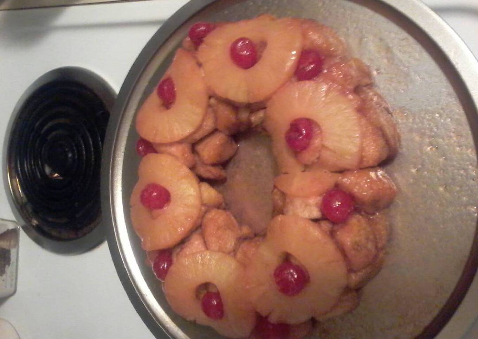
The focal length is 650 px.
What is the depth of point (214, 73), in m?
0.53
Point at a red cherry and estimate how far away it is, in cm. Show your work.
Pixel: (290, 278)
Endpoints: (276, 268), (303, 288)
Size in the image = sqrt((303 - 276)^2 + (288 - 268)^2) = 34 px
Real size: about 2.5 cm
Depth = focal length * real size / size in the image = 650 * 2.5 / 34 = 47.8 cm
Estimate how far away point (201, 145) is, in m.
0.56
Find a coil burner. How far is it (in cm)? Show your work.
Pixel: (59, 158)
Endpoints: (55, 250), (64, 69)
Size in the image = sqrt((64 - 55)^2 + (250 - 69)^2) = 181 px
Real size: about 19.8 cm
Depth = focal length * real size / size in the image = 650 * 19.8 / 181 = 71.1 cm
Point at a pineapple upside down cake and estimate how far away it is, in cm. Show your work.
Pixel: (302, 194)
Endpoints: (259, 337), (269, 17)
Size in the image = sqrt((269 - 259)^2 + (337 - 17)^2) = 320 px
Real size: about 25.5 cm
Depth = focal length * real size / size in the image = 650 * 25.5 / 320 = 51.8 cm
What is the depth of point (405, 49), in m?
0.52
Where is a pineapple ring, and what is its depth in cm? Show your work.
Pixel: (310, 258)
Endpoints: (285, 322), (307, 219)
Size in the image = sqrt((307 - 285)^2 + (322 - 219)^2) = 105 px
Real size: about 8.0 cm
Depth = focal length * real size / size in the image = 650 * 8.0 / 105 = 49.5 cm
